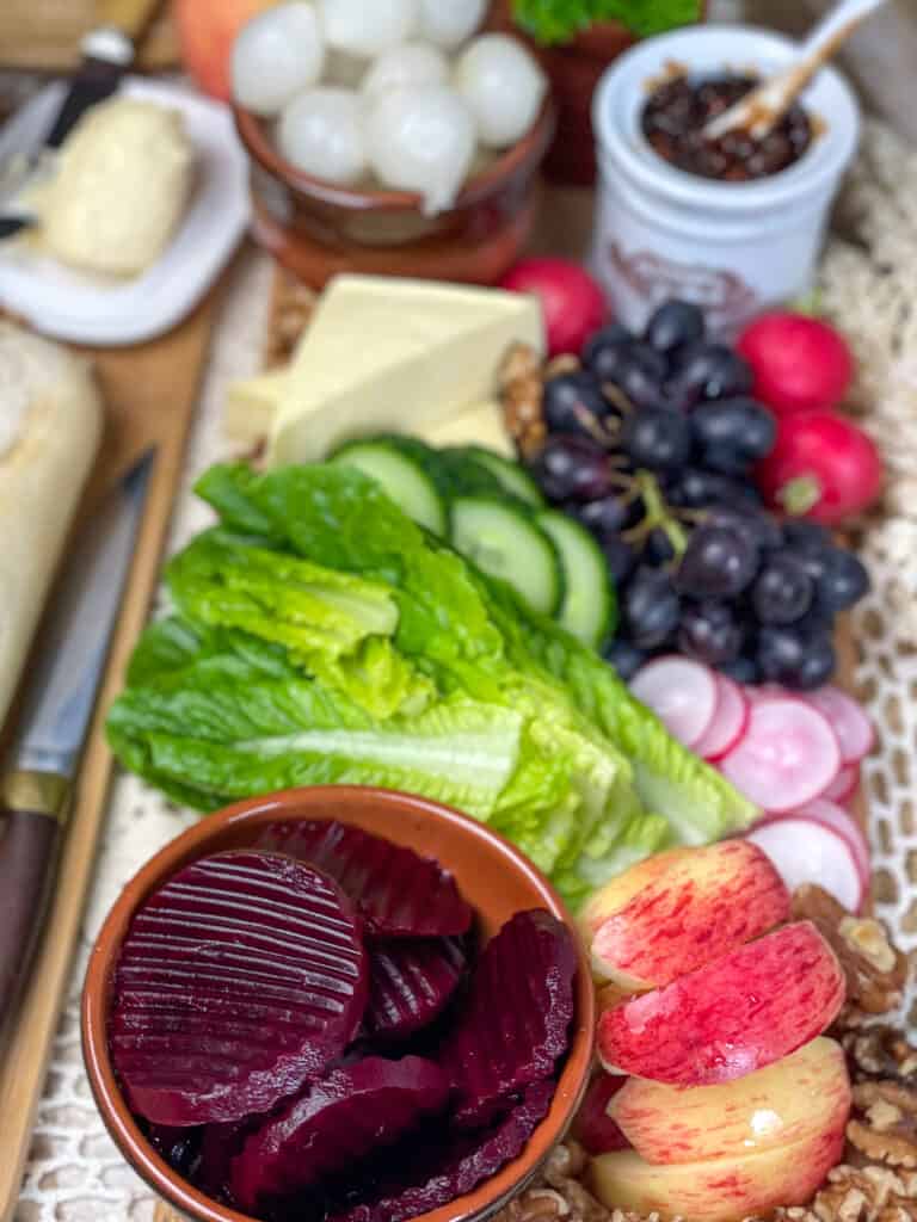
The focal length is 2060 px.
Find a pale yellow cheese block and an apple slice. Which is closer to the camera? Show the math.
Pale yellow cheese block: at (398, 364), depth ≈ 64.4 cm
Apple slice: at (727, 1012), depth ≈ 49.6 cm
Comparison: 49.6 < 64.4
Closer: apple slice
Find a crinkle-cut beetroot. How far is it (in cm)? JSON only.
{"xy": [237, 987], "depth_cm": 47.7}
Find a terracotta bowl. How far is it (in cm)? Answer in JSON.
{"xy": [394, 216], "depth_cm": 66.8}
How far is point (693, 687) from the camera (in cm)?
60.8
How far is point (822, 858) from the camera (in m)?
0.580
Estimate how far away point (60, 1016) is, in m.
0.559
